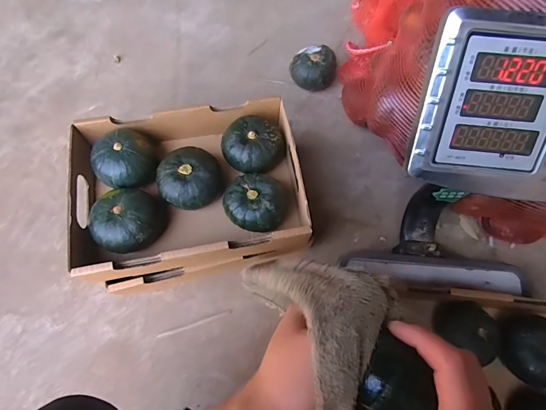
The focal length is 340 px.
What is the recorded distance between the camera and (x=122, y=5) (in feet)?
2.734

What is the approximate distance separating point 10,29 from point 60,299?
2.079ft

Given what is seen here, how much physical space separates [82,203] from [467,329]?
1.790ft

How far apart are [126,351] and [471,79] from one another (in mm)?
610

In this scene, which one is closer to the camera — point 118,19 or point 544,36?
point 544,36

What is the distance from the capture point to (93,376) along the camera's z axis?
54.0cm

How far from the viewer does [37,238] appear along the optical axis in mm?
625

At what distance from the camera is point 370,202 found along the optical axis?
0.659 m

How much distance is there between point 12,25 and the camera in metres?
0.780

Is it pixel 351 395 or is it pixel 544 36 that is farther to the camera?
pixel 544 36

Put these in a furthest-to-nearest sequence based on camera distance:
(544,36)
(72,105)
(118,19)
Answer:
(118,19) > (72,105) > (544,36)

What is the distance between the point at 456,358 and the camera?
0.654 ft

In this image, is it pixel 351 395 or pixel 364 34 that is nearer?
pixel 351 395

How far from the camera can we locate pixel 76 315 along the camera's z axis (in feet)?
1.915

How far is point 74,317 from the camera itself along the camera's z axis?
584 mm

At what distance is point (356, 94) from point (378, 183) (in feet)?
0.576

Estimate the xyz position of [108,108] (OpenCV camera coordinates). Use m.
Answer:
(-0.352, -0.207, 0.731)

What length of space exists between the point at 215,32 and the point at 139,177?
48.3cm

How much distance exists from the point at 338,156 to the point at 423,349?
1.688 ft

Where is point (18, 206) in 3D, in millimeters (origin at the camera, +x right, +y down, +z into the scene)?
(-481, 3, 643)

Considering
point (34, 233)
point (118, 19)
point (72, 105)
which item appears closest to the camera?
point (34, 233)

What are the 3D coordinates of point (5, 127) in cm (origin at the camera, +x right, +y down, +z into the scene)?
(-55.3, -16.1, 70.6)

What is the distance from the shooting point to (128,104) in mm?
736
